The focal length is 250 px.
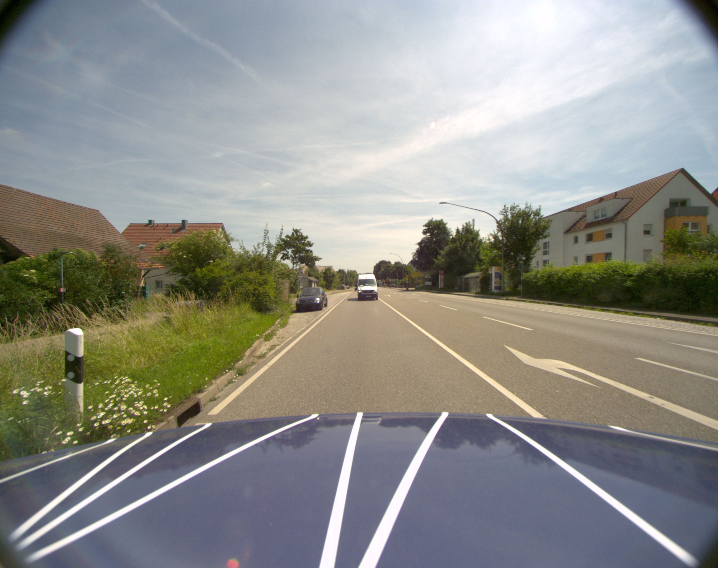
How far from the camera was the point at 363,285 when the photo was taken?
2550cm

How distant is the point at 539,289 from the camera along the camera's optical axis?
19.6 metres

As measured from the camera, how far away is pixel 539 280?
19408 millimetres

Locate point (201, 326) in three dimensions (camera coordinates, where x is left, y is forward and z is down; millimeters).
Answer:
(5139, 8142, 1280)

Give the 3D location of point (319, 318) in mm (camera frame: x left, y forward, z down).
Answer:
(2110, 13138, 1632)

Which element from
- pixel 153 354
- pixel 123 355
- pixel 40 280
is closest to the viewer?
pixel 123 355

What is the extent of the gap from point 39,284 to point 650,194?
51.4m

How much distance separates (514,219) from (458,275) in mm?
15328

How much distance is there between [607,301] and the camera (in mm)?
13641

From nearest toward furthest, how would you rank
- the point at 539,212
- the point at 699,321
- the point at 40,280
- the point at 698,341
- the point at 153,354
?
the point at 153,354, the point at 698,341, the point at 699,321, the point at 40,280, the point at 539,212

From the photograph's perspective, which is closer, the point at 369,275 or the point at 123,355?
the point at 123,355

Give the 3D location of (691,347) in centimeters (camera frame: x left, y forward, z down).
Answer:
(-781, 594, 142)

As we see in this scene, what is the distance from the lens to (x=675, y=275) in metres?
10.3

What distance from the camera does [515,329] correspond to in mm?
8329

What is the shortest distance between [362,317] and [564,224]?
38852mm

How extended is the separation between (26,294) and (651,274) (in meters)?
28.5

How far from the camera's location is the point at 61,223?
22.3 metres

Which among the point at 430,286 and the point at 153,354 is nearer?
the point at 153,354

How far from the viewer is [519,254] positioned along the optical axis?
2740 centimetres

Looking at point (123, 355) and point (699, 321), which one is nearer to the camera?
point (123, 355)

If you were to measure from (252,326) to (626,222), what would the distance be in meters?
39.5

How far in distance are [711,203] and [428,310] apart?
38437 mm

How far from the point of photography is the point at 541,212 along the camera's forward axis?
24921 millimetres
